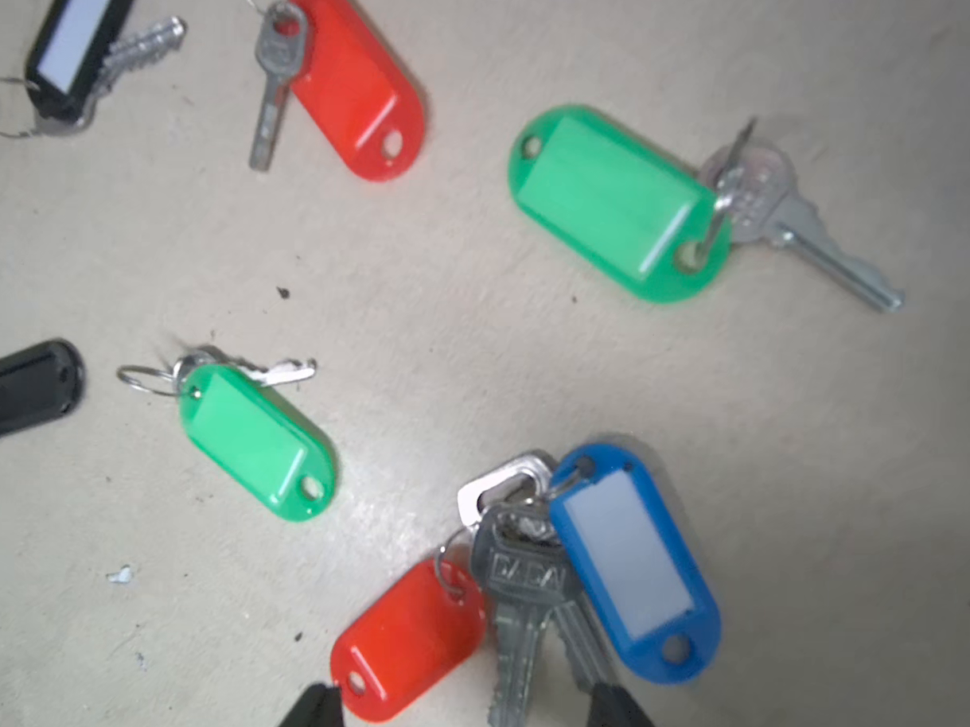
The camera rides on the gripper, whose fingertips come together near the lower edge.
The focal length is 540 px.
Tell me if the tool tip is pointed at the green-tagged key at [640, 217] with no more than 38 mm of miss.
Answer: Nope.
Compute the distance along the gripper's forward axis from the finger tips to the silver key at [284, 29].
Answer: About 92 mm.
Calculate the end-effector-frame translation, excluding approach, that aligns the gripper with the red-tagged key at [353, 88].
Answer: 26 mm left and 96 mm up.
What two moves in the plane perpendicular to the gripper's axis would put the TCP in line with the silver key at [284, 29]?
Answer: 44 mm left and 108 mm up.
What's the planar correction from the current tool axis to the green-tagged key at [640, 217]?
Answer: 34 mm right and 73 mm up.
